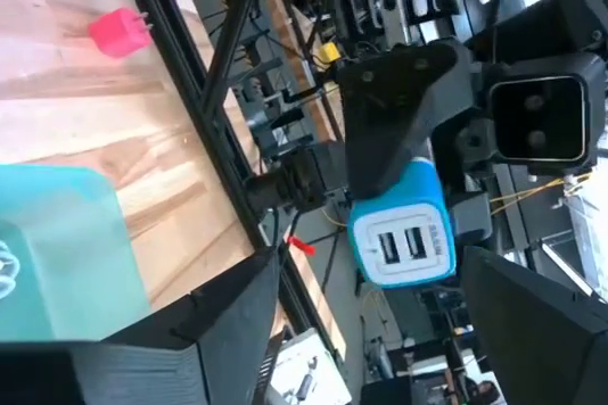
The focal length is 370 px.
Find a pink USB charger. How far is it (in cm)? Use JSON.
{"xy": [118, 30], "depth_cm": 36.1}
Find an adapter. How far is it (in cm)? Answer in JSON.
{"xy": [399, 223], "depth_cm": 11.8}
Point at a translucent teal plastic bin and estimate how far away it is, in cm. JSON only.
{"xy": [50, 208], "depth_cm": 22.7}
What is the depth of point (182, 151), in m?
0.450
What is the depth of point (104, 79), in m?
0.361
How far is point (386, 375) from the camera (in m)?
3.727
